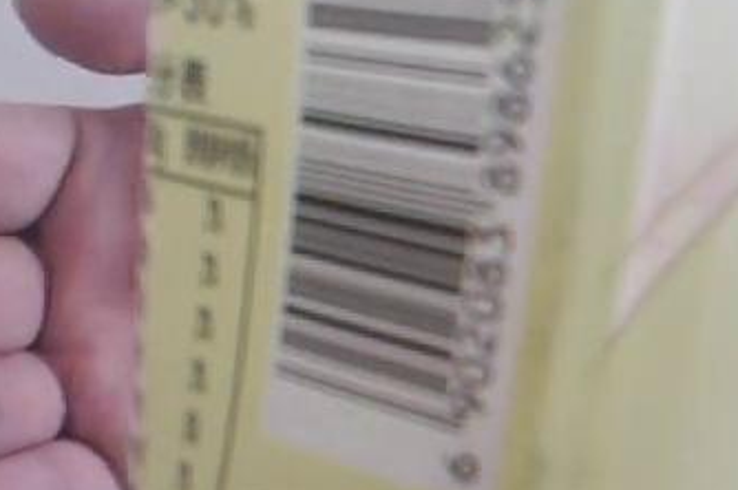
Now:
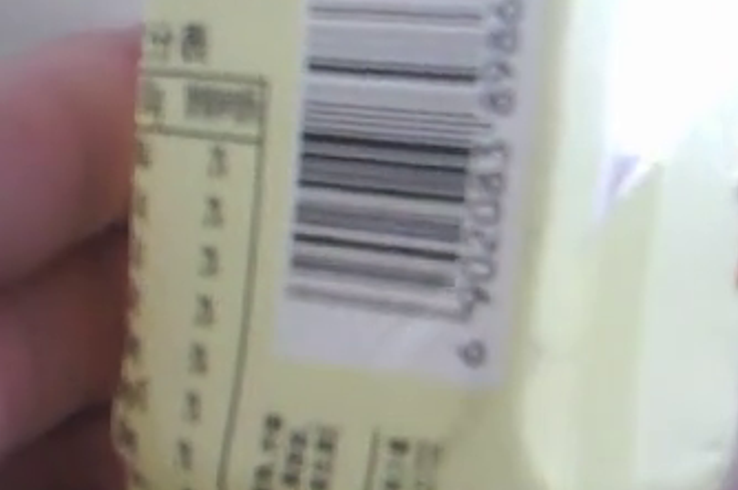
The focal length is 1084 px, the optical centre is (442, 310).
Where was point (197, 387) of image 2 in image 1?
moved
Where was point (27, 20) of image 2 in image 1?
out of view
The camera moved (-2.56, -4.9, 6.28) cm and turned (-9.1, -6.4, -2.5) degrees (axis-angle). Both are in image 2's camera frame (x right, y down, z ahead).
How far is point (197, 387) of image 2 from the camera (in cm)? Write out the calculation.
Same point in image 1: it moved, so can't triangulate
Depth by eye ~ 8.2 cm
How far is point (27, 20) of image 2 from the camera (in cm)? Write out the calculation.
Same point in image 1: out of view, so can't triangulate
Depth by eye ~ 15.7 cm
